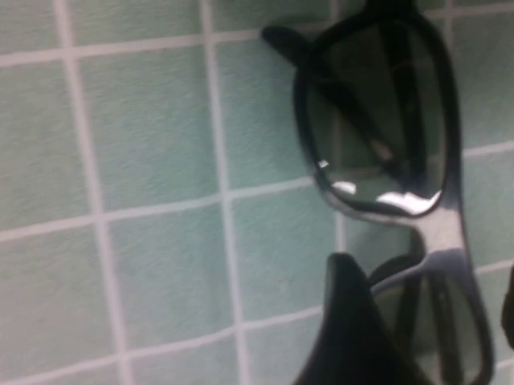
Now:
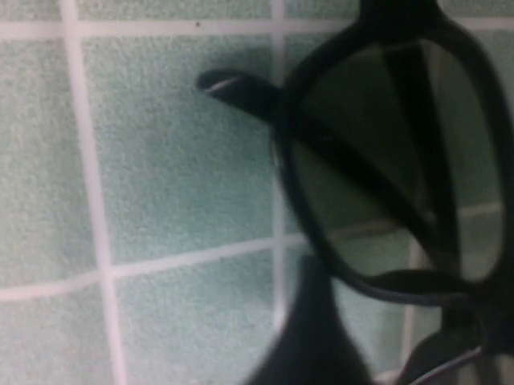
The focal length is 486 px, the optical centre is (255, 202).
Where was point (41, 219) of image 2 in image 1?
[188, 158]
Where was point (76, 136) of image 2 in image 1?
[209, 104]
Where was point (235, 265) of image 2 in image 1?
[307, 194]
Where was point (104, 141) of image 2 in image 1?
[225, 107]
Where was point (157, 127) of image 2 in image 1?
[256, 97]
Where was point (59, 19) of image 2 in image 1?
[202, 31]
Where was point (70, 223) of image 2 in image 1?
[204, 161]
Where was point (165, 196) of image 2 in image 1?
[261, 144]
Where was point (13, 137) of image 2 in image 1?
[174, 105]
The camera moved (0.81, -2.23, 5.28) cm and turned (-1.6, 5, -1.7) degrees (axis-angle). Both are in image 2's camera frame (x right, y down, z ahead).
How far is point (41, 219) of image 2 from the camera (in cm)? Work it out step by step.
Match in image 1: (188, 158)
Lens distortion: small
With the camera's turn undone = (188, 158) rotated by (1.6, -5, 1.7) degrees = (145, 141)
Shift in x = 145 − 41 = 104 px
Pixels from centre = 145 − 255 = -110 px
Depth = (focal length × move right − pixels from centre × move ahead) / shift = (486 × 0.81 − (-110) × 5.28) / 104 = (393.66 − (-580.8)) / 104 = 974.46 / 104 = 9.4 cm
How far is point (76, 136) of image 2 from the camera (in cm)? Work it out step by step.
Match in image 1: (209, 104)
Lens distortion: small
With the camera's turn undone = (209, 104) rotated by (1.6, -5, 1.7) degrees = (169, 87)
Shift in x = 169 − 76 = 93 px
Pixels from centre = 169 − 255 = -86 px
Depth = (focal length × move right − pixels from centre × move ahead) / shift = (486 × 0.81 − (-86) × 5.28) / 93 = (393.66 − (-454.08)) / 93 = 847.74 / 93 = 9.1 cm
